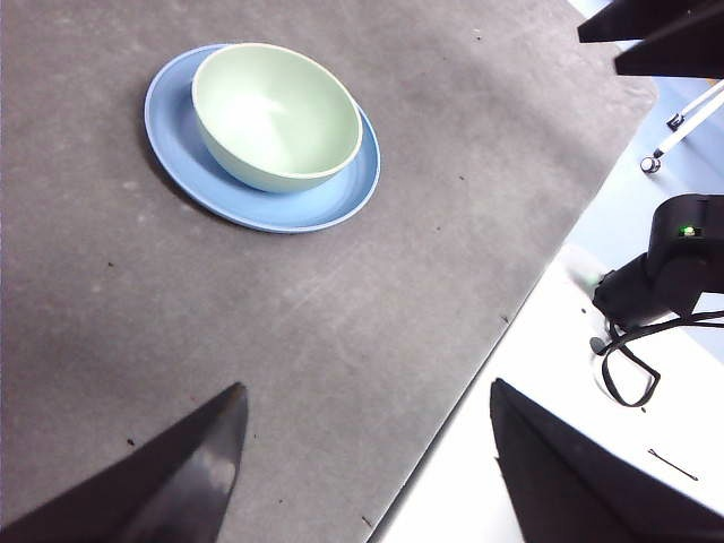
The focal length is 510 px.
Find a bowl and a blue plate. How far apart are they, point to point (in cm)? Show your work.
Bowl: pixel (279, 123), depth ≈ 47.8 cm
Blue plate: pixel (318, 208), depth ≈ 44.7 cm
Difference in the image plane ≈ 9.1 cm
Depth difference = 47.8 − 44.7 = 3.1 cm
Total distance = √(difference in the image plane² + depth difference²) = √(9.1² + 3.1²) = 9.6 cm
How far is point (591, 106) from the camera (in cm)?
73.3
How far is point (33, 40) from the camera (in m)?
0.42
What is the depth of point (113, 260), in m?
0.36
